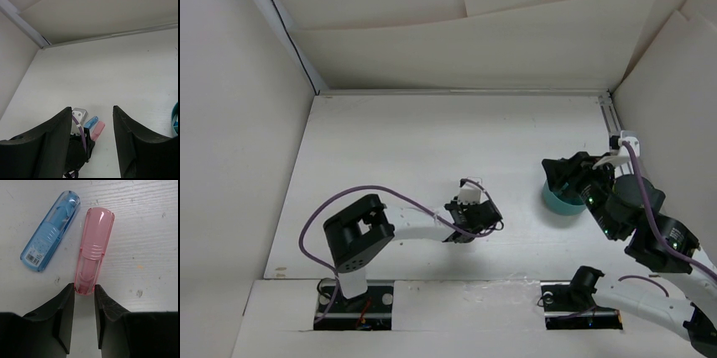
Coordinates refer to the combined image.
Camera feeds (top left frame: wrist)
how far ahead along the gripper direction is the pink marker near <98, 130>
Answer in millimeters.
Answer:
141
Which way, and how far, should the hand shift sideways to be centered on the pink marker near <98, 130>, in millimeters? Positive means right.
Answer:
8
